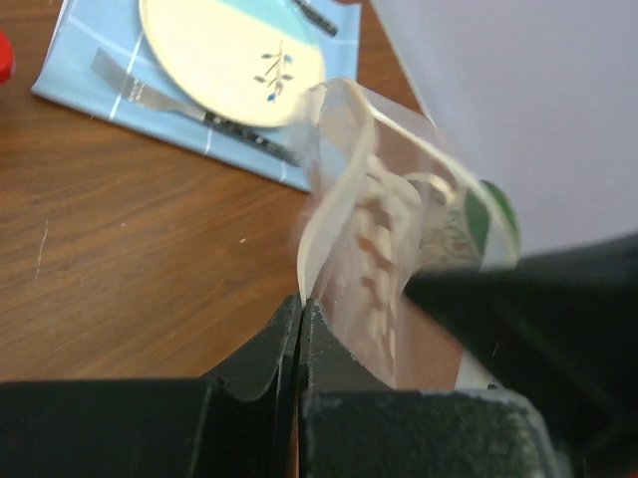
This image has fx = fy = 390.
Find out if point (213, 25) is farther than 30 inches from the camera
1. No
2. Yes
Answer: 1
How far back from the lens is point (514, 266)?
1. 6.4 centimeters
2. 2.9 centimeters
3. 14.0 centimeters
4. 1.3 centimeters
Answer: 3
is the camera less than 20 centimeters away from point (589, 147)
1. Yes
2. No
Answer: 2
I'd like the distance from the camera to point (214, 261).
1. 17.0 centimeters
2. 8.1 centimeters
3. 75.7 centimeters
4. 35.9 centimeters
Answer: 4
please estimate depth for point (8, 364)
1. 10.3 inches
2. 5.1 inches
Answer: 1
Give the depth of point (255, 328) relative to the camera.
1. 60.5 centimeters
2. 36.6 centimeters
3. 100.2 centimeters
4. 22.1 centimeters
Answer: 2
